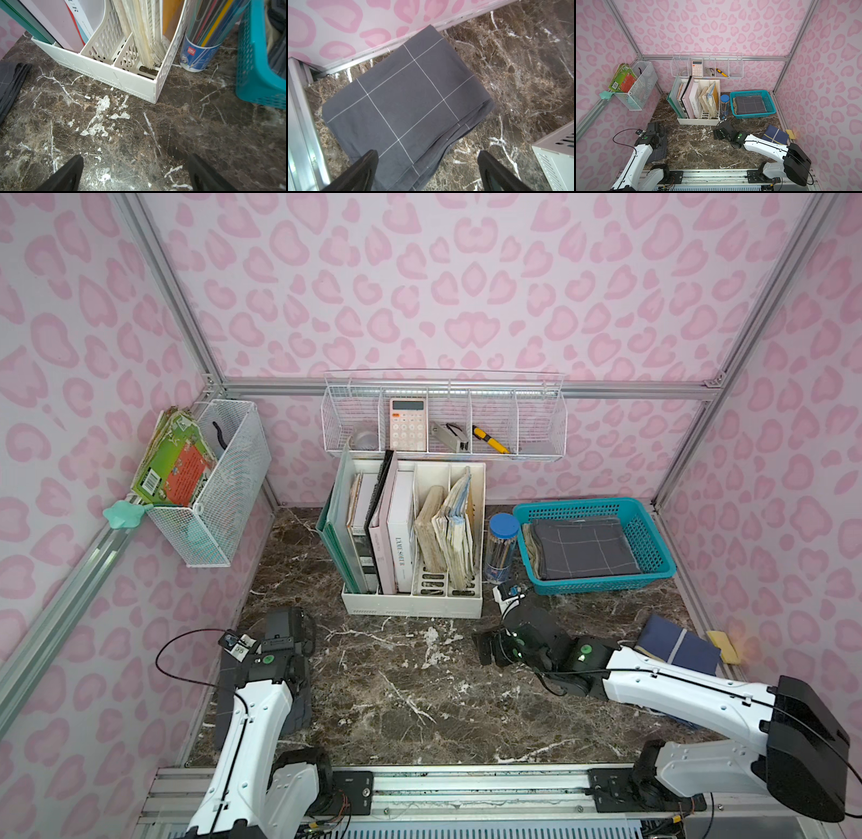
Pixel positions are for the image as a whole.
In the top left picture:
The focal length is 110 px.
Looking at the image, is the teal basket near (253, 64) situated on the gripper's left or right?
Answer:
To center on the teal basket near (253, 64), the arm must translate right.
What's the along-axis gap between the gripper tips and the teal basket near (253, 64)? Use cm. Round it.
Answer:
Ignoring sideways offset, the teal basket near (253, 64) is ahead of the fingertips along the gripper's pointing direction by 9 centimeters.
